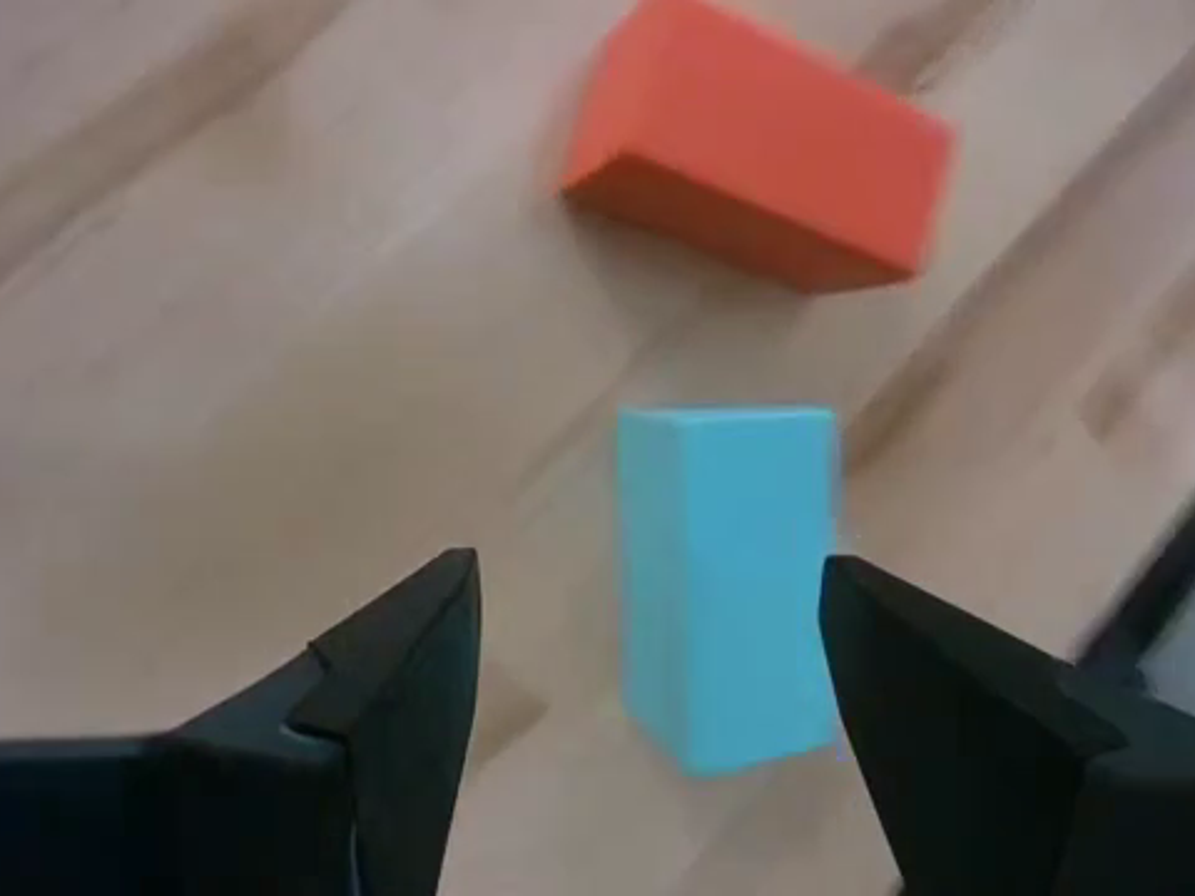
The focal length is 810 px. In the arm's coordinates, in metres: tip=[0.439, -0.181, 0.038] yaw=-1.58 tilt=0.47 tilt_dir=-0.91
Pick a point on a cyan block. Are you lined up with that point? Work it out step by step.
Cyan block: pixel (730, 578)
Where the gripper would land: (560, 539)
Gap right in the image ≈ 0.020 m
Gap up in the image ≈ -0.003 m
Image right, in the arm's axes = (cos(yaw), sin(yaw)) = (cos(-1.58), sin(-1.58)) = (-0.009, -1.000)
Image up, in the arm's axes = (-sin(yaw), cos(yaw)) = (1.000, -0.009)
Move = gap right × image right + gap up × image up = 0.020 × (-0.009, -1.000) + (-0.003) × (1.000, -0.009) = (-0.003, -0.020) m
Goal = tip + move = (0.439, -0.181) + (-0.003, -0.020) = (0.436, -0.201) m
Length of the move = √((-0.003)² + (-0.020)²) = 0.02022 m
Lined up (within 0.02 m)? 0.02022 ≥ 0.02, so no
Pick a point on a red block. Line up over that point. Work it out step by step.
Red block: pixel (758, 140)
Where the gripper would land: (560, 539)
Gap right in the image ≈ 0.023 m
Gap up in the image ≈ 0.068 m
Image right, in the arm's axes = (cos(yaw), sin(yaw)) = (cos(-1.58), sin(-1.58)) = (-0.009, -1.000)
Image up, in the arm's axes = (-sin(yaw), cos(yaw)) = (1.000, -0.009)
Move = gap right × image right + gap up × image up = 0.023 × (-0.009, -1.000) + 0.068 × (1.000, -0.009) = (0.068, -0.024) m
Goal = tip + move = (0.439, -0.181) + (0.068, -0.024) = (0.507, -0.205) m
Length of the move = √(0.068² + (-0.024)²) = 0.072 m
Lined up to begin with (within 0.02 m)? 0.072 ≥ 0.02, so no
